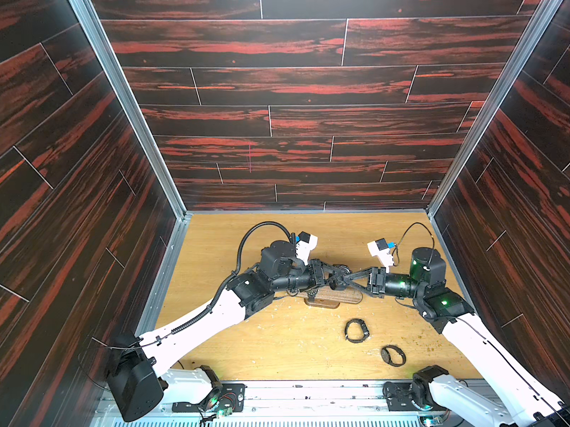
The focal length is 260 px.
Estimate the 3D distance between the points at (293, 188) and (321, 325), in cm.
57.6
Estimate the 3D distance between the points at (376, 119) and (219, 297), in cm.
78.4
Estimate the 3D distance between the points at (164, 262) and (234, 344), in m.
0.502
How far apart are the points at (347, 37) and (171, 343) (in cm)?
85.3
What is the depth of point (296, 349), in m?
0.845
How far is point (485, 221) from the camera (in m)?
0.917
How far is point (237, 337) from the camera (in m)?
0.875
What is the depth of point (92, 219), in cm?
72.3
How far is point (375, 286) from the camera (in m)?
0.625
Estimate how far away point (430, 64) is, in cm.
77.3
